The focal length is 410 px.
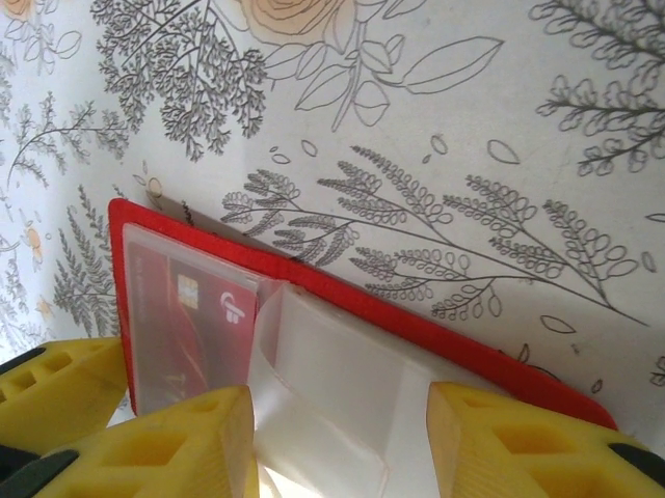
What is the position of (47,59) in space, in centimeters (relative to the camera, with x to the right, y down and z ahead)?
(-11.9, -7.8, 16.6)

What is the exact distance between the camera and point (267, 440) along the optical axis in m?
0.14

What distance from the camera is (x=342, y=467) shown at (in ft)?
0.39

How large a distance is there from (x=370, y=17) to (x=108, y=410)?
0.19 metres

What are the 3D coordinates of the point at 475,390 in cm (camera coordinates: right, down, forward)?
(2.9, 2.9, 8.3)

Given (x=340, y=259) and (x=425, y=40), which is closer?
(x=425, y=40)

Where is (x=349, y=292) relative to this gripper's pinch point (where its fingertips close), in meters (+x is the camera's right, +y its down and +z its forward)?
(0.003, -0.024, 0.014)

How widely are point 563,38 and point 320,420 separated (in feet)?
0.36

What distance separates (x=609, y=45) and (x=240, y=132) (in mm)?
89

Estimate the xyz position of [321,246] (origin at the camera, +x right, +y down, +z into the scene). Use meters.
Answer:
(-0.004, -0.001, 0.112)

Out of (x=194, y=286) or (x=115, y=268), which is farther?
(x=115, y=268)

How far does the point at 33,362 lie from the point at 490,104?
19.2 cm

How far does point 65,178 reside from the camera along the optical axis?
18.3 cm

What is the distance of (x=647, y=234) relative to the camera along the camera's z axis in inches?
2.78

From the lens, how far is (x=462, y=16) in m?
0.08

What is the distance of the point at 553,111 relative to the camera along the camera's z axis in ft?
0.24

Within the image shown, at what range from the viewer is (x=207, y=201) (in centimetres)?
13.3

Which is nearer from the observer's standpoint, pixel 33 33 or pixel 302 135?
pixel 302 135

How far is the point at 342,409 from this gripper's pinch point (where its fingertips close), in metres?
0.02

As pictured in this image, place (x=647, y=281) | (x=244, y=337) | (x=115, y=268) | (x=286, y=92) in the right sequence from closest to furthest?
(x=647, y=281) < (x=286, y=92) < (x=244, y=337) < (x=115, y=268)

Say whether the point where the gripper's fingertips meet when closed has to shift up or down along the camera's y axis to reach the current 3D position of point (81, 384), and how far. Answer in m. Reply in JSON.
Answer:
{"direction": "down", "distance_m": 0.021}

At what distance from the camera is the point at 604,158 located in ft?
0.23

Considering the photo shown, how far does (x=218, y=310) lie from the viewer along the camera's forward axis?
12.8 cm

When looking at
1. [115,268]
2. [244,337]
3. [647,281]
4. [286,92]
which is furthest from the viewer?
[115,268]

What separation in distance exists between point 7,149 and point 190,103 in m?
0.15

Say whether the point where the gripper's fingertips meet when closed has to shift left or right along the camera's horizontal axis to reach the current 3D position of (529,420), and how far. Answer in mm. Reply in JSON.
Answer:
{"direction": "right", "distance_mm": 33}

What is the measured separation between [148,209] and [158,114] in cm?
3.2
